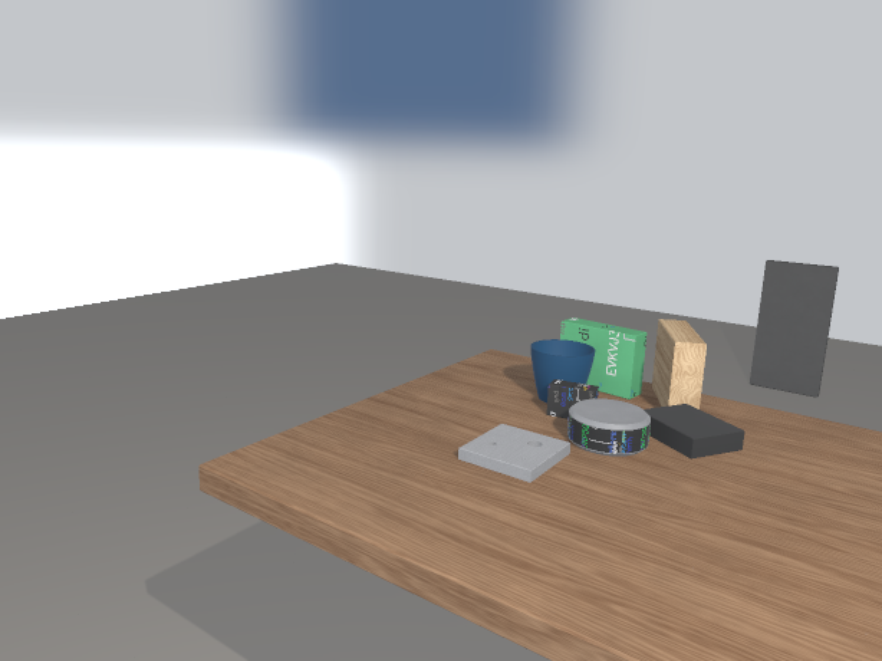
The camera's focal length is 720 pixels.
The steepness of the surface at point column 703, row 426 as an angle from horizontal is 0°.
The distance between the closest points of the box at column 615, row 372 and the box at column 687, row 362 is 1.8 cm.
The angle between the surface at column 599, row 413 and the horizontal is 0°.
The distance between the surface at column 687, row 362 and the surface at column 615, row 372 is 10.7 cm.
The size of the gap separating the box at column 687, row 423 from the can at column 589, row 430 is 1.1 cm.
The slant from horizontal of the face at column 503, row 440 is 0°.
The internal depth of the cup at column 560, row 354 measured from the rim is 6.5 cm.
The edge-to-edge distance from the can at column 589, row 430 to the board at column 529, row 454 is 1.6 cm.
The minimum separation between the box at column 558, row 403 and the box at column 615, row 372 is 8.6 cm.
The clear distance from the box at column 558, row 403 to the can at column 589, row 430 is 0.9 cm.
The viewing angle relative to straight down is 76°.
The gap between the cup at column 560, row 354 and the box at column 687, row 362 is 8.4 cm.
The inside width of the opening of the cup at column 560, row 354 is 7.6 cm.
